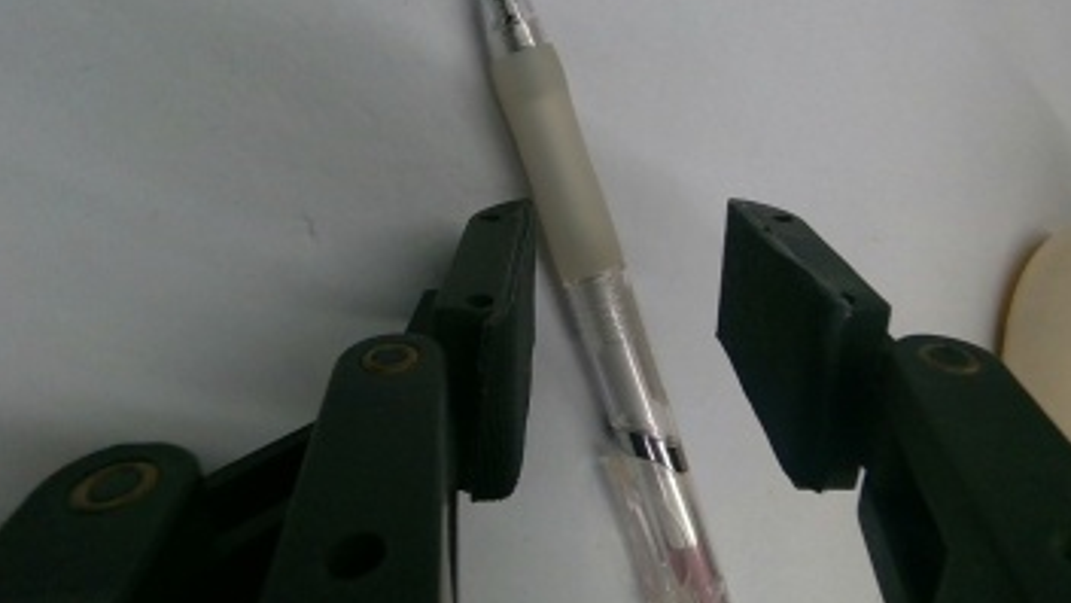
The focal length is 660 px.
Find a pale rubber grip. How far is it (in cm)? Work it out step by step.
Location: (585, 263)
Endpoints: (520, 53), (594, 273)
Size in the image = sqrt((594 - 520)^2 + (273 - 53)^2) = 232 px
True size: about 3.8 cm
Distance = focal length * true size / size in the image = 660 * 3.8 / 232 = 10.8 cm
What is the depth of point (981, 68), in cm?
21.1
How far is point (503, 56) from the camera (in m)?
0.106
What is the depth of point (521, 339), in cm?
8.2
